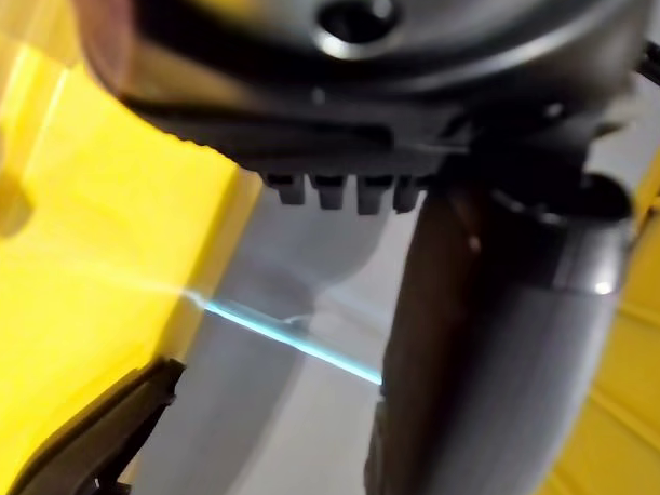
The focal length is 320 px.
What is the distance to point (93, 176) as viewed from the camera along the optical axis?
183 mm

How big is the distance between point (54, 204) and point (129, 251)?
0.199 ft

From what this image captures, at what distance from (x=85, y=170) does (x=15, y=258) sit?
0.179 ft

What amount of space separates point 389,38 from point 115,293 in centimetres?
23.7

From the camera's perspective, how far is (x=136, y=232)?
224 mm

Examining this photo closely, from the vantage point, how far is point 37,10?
0.10 meters

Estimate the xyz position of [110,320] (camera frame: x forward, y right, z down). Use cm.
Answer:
(22.6, -15.1, 5.1)

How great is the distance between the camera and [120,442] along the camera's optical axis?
26.4 centimetres

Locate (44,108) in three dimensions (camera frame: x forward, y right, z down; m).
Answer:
(0.122, -0.104, -0.050)

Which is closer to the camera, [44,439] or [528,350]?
[528,350]

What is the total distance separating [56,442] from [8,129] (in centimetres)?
23.9

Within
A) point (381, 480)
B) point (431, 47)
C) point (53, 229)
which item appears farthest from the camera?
point (53, 229)

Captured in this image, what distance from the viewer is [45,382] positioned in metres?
0.21

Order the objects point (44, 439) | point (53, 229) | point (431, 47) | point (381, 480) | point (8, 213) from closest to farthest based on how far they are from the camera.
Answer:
point (431, 47), point (381, 480), point (8, 213), point (53, 229), point (44, 439)

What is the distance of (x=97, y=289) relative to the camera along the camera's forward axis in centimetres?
20.7

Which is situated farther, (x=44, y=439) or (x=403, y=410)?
(x=44, y=439)

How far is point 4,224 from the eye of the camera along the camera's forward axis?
131 mm

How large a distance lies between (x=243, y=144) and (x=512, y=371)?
59mm

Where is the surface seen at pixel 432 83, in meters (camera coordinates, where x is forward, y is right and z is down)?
(0.046, 0.014, -0.023)

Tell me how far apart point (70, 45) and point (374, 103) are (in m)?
0.13

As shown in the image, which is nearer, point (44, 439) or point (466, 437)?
point (466, 437)

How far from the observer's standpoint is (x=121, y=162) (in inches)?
7.86

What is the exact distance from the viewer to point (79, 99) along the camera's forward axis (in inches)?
5.82
